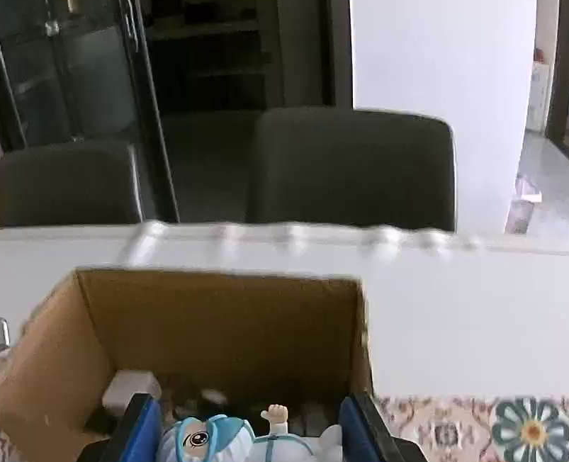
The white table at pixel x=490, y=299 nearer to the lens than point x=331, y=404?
No.
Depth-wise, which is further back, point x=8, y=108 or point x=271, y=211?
Point x=8, y=108.
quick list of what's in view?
open box, toy figure, gripper fingers, table, chairs, patterned mat
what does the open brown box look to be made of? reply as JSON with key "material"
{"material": "cardboard"}
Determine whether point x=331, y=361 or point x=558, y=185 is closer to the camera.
Point x=331, y=361.
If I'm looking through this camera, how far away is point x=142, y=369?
38.0cm.
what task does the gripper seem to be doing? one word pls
Packing
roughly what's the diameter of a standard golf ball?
A golf ball is about 43 mm across.
